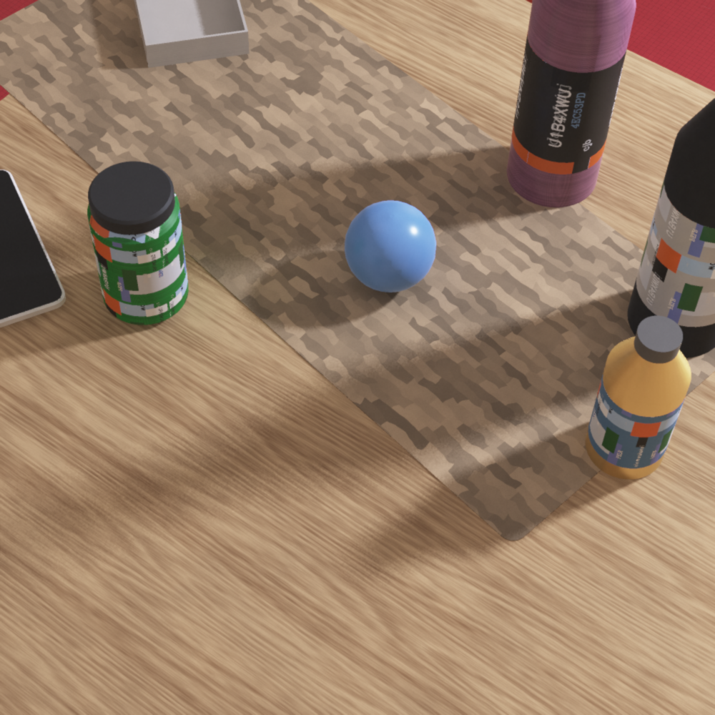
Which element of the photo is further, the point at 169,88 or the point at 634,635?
the point at 169,88

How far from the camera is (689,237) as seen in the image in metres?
1.02

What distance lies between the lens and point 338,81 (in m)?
1.30

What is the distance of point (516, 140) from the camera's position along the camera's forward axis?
1.19m

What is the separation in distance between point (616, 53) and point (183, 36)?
422mm

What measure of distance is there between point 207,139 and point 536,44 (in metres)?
0.31

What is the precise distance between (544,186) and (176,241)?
312mm

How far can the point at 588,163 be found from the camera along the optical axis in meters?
1.18

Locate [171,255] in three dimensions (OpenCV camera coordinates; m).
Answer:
(-0.136, -0.075, 1.085)

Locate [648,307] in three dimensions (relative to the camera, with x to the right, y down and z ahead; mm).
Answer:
(218, -38, 1105)

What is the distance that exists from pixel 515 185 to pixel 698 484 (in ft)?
1.00

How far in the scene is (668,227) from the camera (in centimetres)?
103.6

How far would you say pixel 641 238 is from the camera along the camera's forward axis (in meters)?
1.20

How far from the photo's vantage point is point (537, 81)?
3.681ft

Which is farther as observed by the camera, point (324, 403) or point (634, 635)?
point (324, 403)

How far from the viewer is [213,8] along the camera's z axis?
1.35m

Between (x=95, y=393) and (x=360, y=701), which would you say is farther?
(x=95, y=393)
